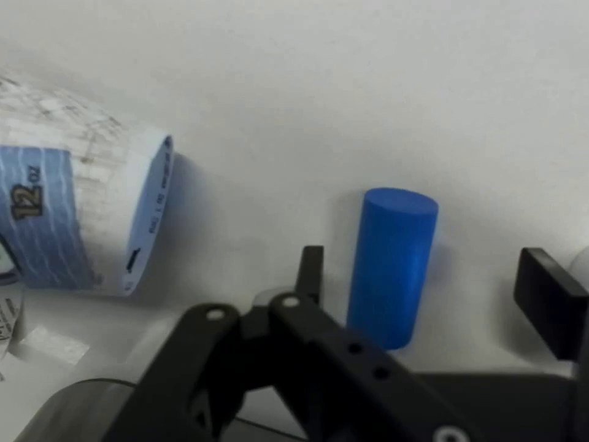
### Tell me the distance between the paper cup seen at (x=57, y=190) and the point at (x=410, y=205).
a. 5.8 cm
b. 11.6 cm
b. 11.6 cm

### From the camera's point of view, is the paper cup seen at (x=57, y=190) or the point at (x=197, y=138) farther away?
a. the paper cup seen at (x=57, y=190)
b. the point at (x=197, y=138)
b. the point at (x=197, y=138)

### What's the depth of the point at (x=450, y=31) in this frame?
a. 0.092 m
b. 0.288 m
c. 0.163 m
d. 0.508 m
c. 0.163 m

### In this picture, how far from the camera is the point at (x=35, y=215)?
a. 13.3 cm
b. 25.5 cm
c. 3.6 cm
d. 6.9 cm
a. 13.3 cm

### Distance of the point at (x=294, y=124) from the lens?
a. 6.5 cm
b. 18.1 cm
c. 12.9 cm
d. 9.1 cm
b. 18.1 cm

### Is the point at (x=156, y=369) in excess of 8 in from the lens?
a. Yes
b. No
b. No

